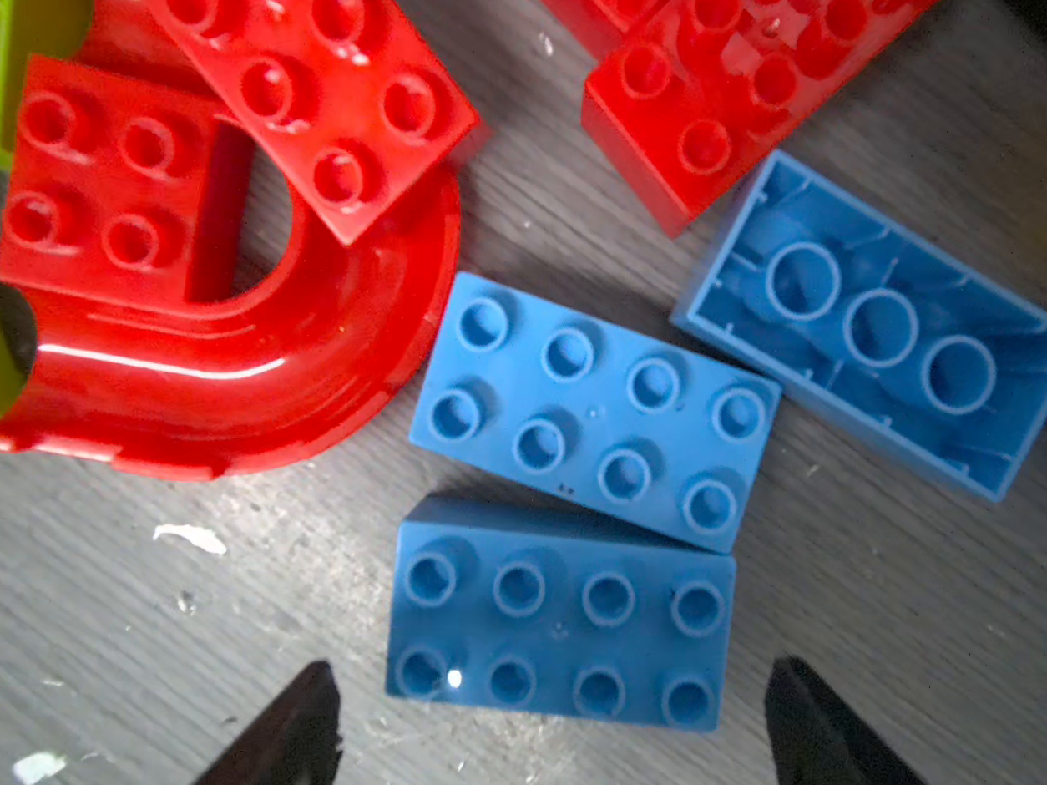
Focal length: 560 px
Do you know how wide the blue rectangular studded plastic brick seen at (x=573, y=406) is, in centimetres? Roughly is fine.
3 centimetres
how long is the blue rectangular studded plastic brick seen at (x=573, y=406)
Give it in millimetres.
63 millimetres
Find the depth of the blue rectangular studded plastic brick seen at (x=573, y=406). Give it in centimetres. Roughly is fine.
10 centimetres
